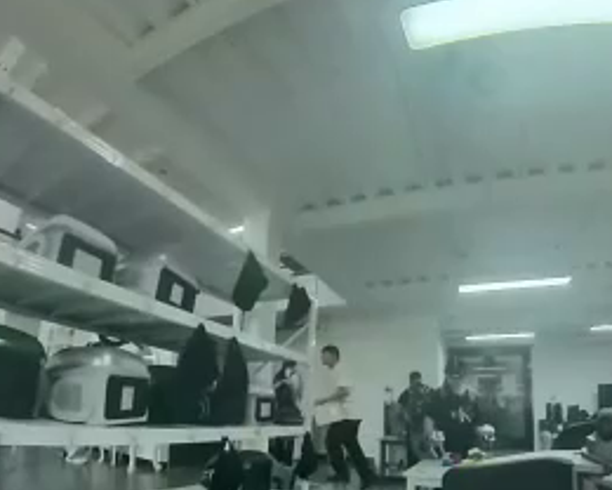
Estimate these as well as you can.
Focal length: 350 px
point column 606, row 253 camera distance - 3.34 m
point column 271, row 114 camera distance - 2.35 m
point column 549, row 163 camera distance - 2.42 m
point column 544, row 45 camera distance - 1.64 m
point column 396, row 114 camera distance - 2.27 m
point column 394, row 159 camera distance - 2.64 m
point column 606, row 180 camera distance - 2.31 m
